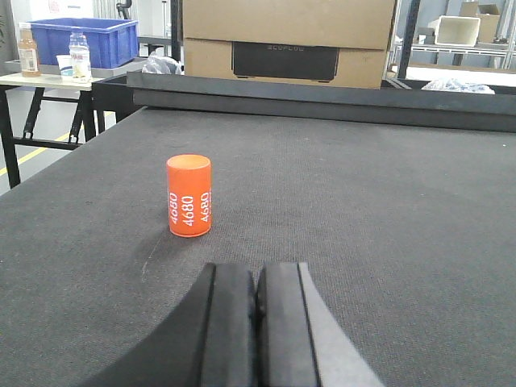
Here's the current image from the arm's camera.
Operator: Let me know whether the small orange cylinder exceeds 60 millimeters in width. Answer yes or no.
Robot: no
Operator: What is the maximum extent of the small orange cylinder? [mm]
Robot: 87 millimeters
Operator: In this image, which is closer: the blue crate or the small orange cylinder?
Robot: the small orange cylinder
